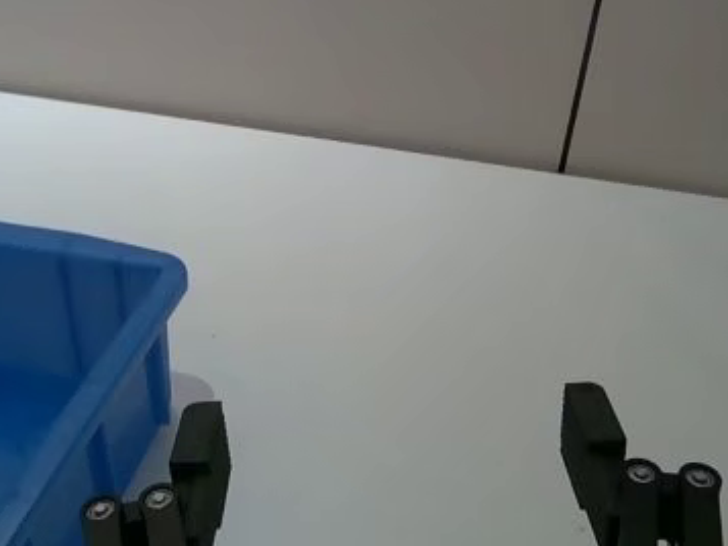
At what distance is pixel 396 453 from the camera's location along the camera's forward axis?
0.341 meters

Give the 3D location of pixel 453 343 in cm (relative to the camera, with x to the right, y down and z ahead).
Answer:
(4.4, 3.4, 39.6)

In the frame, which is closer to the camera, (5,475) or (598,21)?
(5,475)

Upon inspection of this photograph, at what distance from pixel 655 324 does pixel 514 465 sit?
12.9 centimetres

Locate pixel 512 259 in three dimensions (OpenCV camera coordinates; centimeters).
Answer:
(8.4, -0.8, 45.5)

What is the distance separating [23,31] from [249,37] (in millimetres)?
167

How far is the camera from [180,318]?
1.310ft

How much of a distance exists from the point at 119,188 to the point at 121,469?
23.2cm

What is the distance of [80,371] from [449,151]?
300 millimetres

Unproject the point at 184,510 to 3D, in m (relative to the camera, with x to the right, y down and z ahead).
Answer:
(-0.033, 0.044, 0.152)

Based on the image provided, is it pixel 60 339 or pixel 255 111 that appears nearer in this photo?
pixel 60 339

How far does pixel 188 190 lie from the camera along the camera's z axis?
0.491 meters

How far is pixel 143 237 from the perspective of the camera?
45.0 centimetres

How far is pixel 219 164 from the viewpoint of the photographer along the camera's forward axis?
1.698 feet

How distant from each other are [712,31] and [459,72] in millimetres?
156

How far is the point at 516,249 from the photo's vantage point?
18.20 inches

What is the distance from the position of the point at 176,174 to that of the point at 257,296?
13.3 centimetres

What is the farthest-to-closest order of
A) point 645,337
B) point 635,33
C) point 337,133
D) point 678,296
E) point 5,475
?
point 337,133 → point 635,33 → point 678,296 → point 645,337 → point 5,475

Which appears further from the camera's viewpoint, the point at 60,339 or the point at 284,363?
the point at 284,363

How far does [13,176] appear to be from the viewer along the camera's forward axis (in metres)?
0.490

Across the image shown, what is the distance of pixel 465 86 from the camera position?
52.5 centimetres

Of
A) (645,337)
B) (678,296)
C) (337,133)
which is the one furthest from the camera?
(337,133)

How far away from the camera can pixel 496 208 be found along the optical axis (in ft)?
1.622
